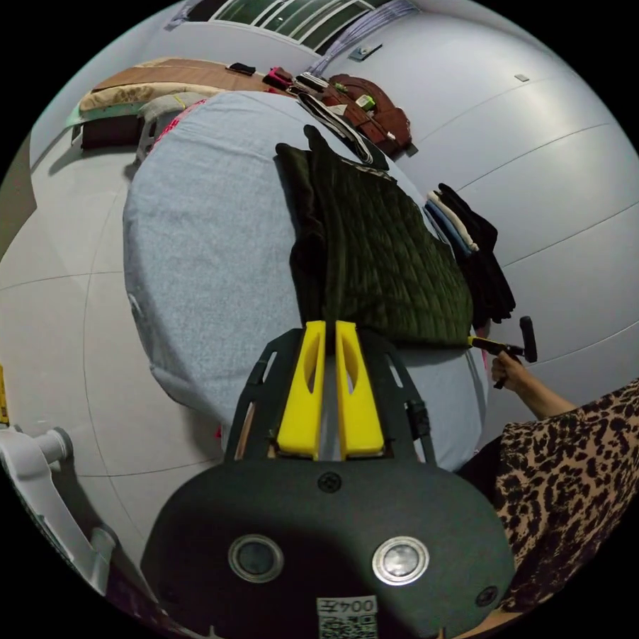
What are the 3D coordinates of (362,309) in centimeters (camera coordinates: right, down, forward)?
(5.0, -1.1, 22.7)

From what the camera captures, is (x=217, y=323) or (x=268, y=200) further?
(x=268, y=200)

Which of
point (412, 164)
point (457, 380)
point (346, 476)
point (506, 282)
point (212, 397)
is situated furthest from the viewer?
point (412, 164)

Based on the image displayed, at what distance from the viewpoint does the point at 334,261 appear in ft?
0.660

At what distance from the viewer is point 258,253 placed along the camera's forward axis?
0.203m

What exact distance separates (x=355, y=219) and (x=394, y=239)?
10.7cm

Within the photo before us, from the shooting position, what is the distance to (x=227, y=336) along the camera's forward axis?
6.24 inches

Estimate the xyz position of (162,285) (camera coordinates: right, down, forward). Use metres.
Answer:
(-0.131, -0.030, 0.136)

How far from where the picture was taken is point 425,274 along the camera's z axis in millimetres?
372

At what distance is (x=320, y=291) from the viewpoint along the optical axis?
209mm

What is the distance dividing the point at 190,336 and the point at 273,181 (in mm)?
251

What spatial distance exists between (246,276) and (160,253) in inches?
3.40

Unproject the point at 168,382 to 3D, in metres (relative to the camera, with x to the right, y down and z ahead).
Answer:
(-0.140, 0.055, 0.147)

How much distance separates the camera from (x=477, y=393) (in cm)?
55.2

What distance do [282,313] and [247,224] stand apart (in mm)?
111

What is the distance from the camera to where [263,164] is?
0.257 m

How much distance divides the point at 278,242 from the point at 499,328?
1.366 m

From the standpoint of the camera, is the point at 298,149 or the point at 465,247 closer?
the point at 298,149

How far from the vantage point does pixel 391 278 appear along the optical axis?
0.931 ft

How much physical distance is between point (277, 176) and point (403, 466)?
1.177 feet

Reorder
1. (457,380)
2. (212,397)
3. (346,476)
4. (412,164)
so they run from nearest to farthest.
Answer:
(346,476) < (212,397) < (457,380) < (412,164)

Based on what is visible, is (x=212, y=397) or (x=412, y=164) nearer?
(x=212, y=397)

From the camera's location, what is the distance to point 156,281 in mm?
133
